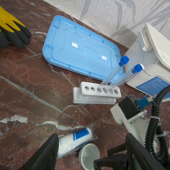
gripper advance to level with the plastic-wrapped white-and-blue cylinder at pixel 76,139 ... 7.6 cm
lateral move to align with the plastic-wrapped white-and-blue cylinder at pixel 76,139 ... left 3.3 cm
